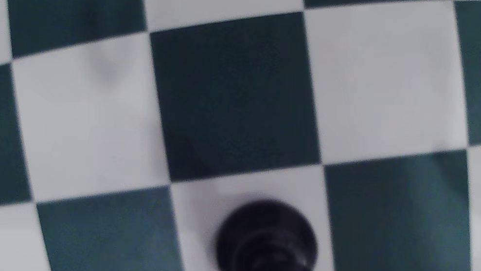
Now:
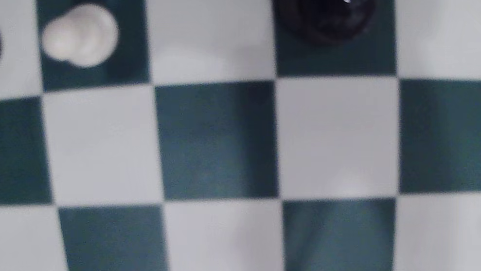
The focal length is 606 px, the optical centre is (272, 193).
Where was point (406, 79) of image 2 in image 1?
[333, 165]
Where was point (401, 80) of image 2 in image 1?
[327, 167]
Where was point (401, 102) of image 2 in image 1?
[329, 194]
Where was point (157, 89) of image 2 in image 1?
[39, 207]
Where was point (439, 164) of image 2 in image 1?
[388, 264]
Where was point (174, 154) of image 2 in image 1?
out of view
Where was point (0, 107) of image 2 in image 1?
out of view
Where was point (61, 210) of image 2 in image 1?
out of view
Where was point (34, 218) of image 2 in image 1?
out of view
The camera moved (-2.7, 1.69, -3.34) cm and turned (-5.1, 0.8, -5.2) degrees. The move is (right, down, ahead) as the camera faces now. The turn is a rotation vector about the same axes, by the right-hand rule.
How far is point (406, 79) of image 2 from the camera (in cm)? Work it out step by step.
Match in image 1: (333, 165)
Lens distortion: too large to triangulate
Depth ≈ 18.1 cm
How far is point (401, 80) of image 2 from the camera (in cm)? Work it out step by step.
Match in image 1: (327, 167)
Lens distortion: too large to triangulate
Depth ≈ 18.1 cm
